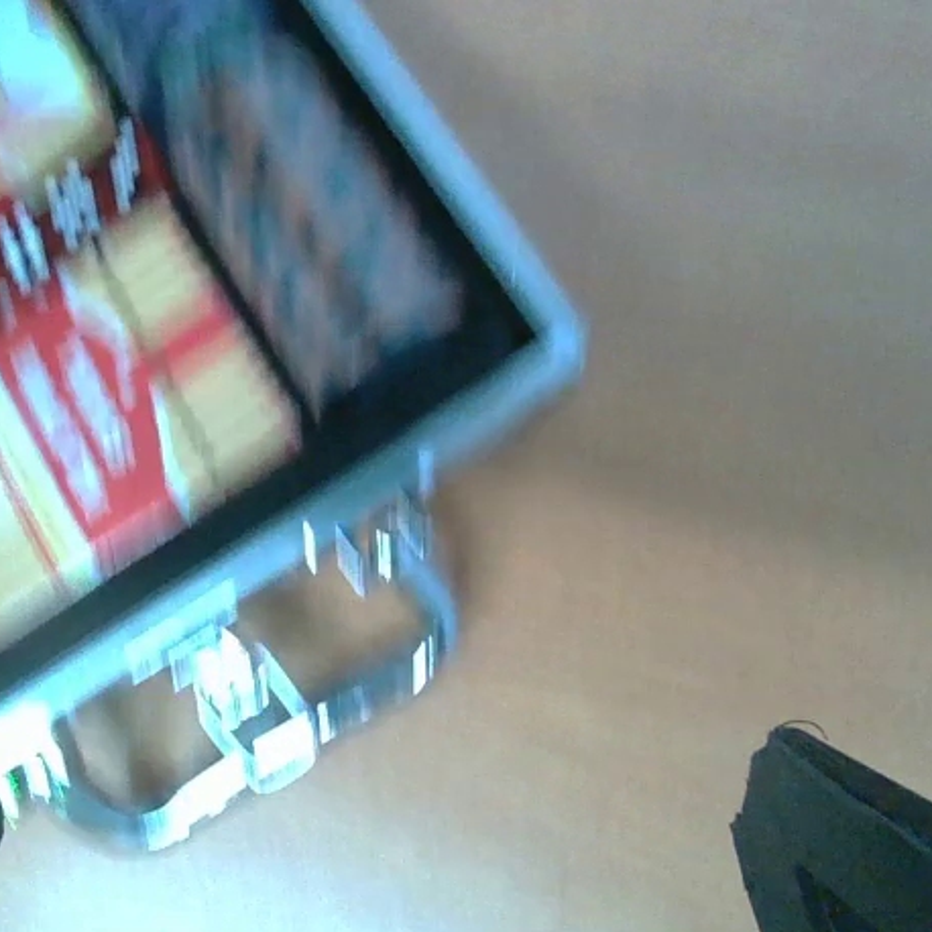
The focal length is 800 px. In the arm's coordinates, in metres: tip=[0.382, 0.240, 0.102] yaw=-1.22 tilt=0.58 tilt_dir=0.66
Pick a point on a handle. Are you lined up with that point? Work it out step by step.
Handle: pixel (267, 733)
Spot straight below the gripper: (440, 670)
Offset right in the picture ≈ -0.040 m
Offset up in the picture ≈ -0.015 m
Picture right, in the arm's axes = (cos(yaw), sin(yaw)) = (cos(-1.22), sin(-1.22)) = (0.344, -0.939)
Picture up, in the arm's axes = (-sin(yaw), cos(yaw)) = (0.939, 0.344)
Move = offset right × picture right + offset up × picture up = -0.040 × (0.344, -0.939) + (-0.015) × (0.939, 0.344) = (-0.028, 0.032) m
Target = tip + move = (0.382, 0.240) + (-0.028, 0.032) = (0.354, 0.272) m
Distance to move = √((-0.028)² + 0.032²) = 0.043 m
Lined up (within 0.02 m)? 0.043 ≥ 0.02, so no
